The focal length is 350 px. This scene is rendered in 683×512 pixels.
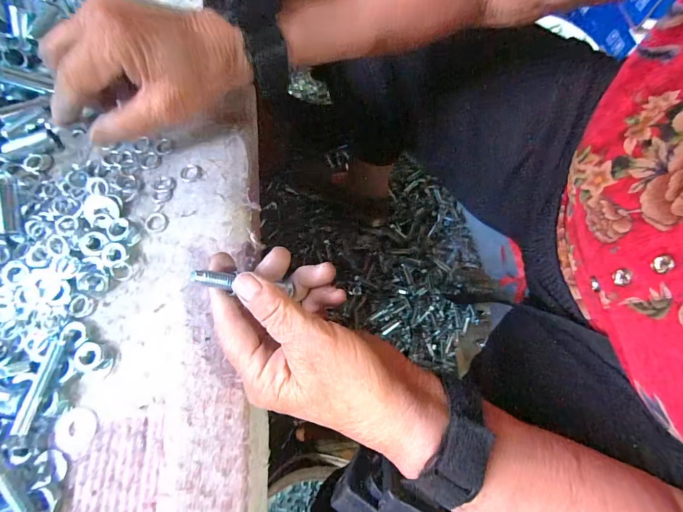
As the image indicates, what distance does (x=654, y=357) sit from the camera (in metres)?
0.224

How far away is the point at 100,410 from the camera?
0.209 meters

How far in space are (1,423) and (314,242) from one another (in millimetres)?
525

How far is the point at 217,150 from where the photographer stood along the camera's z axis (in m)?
0.256

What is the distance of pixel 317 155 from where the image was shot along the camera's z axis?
76.5cm

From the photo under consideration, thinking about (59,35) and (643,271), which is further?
(643,271)

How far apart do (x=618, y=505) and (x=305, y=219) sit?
0.617 m

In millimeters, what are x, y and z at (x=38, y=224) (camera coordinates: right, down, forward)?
(-199, -21, 233)

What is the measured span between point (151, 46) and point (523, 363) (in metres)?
0.353

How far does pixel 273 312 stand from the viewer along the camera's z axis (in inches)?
7.02

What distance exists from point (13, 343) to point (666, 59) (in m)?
0.428

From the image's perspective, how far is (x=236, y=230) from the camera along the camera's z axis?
9.44 inches

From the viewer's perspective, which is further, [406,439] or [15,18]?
[15,18]

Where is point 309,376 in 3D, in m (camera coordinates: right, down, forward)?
(-0.015, 0.058, 0.169)

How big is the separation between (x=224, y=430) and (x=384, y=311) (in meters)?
0.418

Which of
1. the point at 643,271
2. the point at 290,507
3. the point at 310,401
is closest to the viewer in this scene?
the point at 310,401

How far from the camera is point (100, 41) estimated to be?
0.183 metres

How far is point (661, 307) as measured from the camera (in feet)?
0.705

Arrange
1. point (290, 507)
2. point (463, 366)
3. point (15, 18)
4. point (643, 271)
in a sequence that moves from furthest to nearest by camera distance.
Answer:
point (463, 366) > point (290, 507) > point (15, 18) > point (643, 271)

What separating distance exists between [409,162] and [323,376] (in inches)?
26.46

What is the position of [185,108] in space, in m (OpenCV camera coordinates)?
(-0.097, -0.091, 0.219)

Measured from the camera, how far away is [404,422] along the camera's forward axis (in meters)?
0.173

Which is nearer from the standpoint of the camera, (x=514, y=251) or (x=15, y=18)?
(x=15, y=18)
